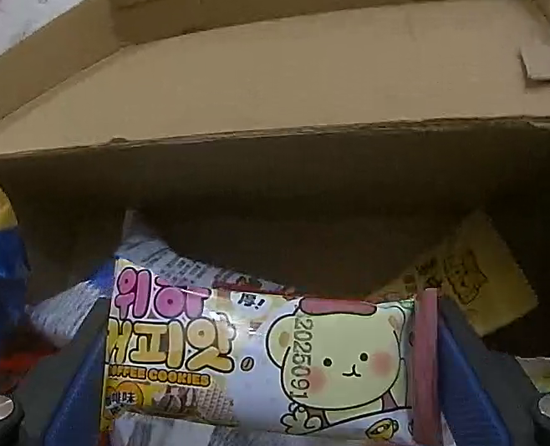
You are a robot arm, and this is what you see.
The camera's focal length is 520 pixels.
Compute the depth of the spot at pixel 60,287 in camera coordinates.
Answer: ~0.298 m.
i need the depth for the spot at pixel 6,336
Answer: ~0.166 m.
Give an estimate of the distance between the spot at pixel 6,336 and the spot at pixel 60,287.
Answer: ~0.137 m.
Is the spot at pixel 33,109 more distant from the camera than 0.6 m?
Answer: No.
